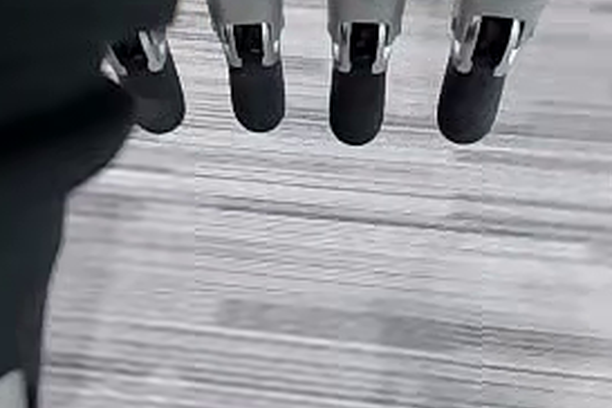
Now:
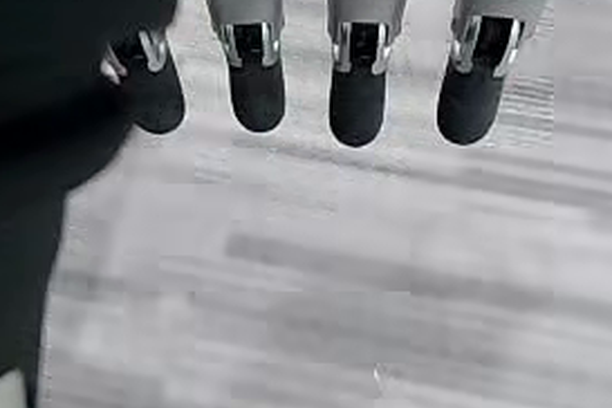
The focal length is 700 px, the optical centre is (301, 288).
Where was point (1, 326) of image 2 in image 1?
on the gripper
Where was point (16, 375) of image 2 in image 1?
on the gripper
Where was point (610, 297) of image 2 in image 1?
out of view
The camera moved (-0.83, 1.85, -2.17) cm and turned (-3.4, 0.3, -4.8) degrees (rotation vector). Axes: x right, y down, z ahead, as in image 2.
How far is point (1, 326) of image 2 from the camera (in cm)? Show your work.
Match in image 1: it moves with the camera, so can't triangulate
Estimated depth ≈ 7.0 cm
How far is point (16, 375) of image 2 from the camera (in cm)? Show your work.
Match in image 1: it moves with the camera, so can't triangulate
Estimated depth ≈ 7.7 cm
